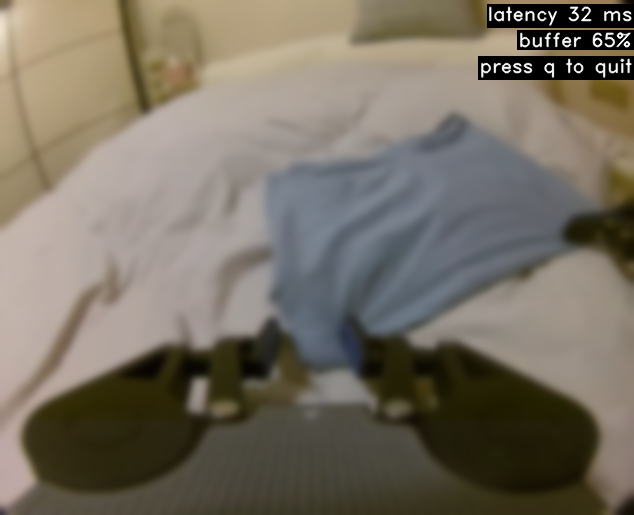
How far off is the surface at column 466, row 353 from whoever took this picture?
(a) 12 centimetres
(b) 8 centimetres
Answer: b
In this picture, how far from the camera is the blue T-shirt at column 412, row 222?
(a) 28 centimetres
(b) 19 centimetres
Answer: b
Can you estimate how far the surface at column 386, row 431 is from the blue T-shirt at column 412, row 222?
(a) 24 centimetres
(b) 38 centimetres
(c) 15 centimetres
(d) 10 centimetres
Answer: c
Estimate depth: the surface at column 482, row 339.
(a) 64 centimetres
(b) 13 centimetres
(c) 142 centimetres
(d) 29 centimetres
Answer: b
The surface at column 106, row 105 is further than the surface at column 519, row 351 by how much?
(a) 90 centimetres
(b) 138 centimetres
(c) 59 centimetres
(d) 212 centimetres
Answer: b
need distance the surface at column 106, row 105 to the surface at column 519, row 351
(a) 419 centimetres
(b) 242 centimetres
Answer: b
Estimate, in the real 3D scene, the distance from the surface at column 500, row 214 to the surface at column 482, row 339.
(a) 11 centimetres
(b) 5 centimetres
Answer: a
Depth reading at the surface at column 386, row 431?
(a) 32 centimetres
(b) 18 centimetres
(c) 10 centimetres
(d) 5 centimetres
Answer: d
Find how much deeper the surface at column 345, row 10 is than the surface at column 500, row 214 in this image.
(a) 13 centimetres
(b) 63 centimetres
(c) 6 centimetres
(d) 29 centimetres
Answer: b
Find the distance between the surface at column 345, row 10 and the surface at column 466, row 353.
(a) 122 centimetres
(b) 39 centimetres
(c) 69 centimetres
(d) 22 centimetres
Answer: a
